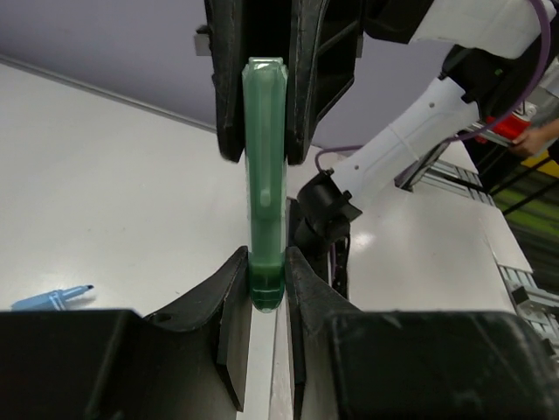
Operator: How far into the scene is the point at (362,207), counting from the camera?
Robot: 48.0 cm.
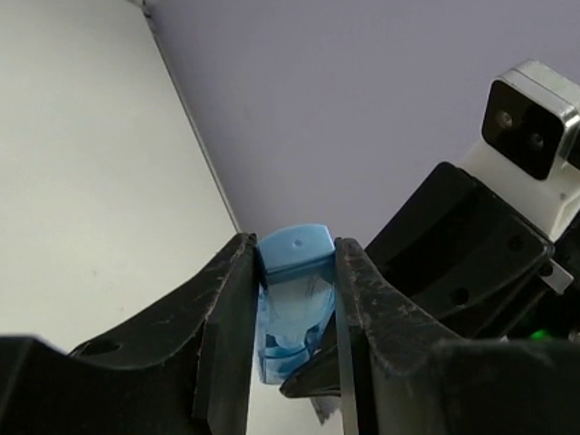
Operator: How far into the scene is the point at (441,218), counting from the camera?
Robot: 23.5 cm.
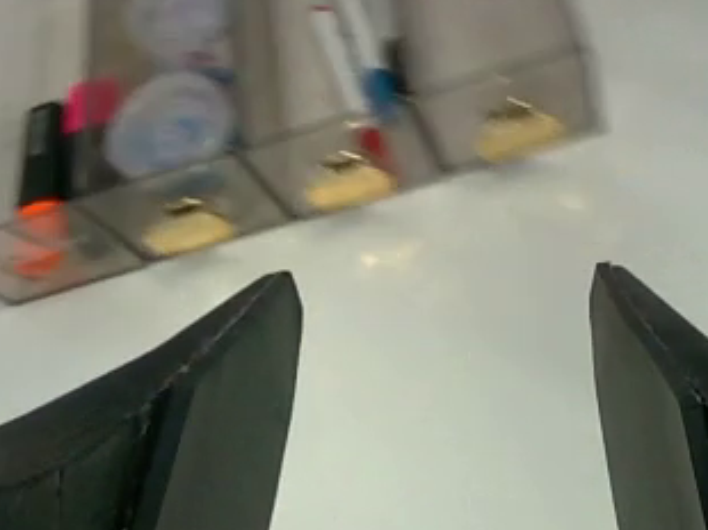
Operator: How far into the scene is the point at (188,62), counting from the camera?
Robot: 44.6 cm.
